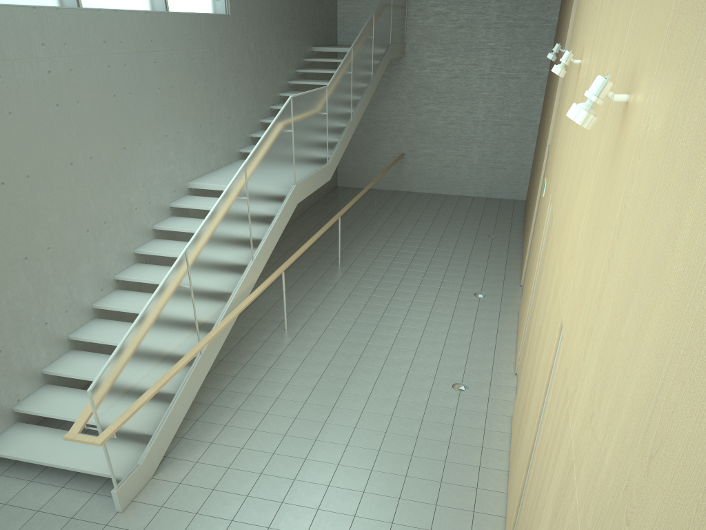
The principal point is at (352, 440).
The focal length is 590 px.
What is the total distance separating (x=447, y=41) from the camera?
12.7 metres

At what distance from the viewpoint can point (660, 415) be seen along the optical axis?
4.18 feet

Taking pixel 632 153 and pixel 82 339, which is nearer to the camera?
pixel 632 153

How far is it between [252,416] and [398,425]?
154 centimetres

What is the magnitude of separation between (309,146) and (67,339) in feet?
13.9

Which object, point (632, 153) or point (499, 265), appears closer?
point (632, 153)

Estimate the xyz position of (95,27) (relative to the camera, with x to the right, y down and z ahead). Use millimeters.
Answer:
(-2593, -4157, 5898)

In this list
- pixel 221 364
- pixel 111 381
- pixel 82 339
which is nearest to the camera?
pixel 111 381

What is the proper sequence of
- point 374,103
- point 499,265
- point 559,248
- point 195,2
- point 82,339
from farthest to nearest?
point 374,103, point 499,265, point 195,2, point 82,339, point 559,248

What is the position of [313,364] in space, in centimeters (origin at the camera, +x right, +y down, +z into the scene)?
(-48, -92, 712)

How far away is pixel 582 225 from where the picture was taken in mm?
3070

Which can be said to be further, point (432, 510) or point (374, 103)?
point (374, 103)

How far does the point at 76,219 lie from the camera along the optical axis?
6056mm

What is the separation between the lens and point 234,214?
612cm

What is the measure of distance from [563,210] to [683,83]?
9.40ft

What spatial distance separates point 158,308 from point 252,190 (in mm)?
2263

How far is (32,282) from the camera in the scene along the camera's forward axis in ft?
18.5

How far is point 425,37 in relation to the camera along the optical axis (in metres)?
12.7

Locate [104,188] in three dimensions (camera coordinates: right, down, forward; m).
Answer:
(-2.72, -2.76, 6.40)

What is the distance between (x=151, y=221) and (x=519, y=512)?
5.87 m

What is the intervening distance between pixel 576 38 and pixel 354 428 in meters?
4.35

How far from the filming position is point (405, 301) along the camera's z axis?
878cm

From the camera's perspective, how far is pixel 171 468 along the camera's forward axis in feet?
17.8
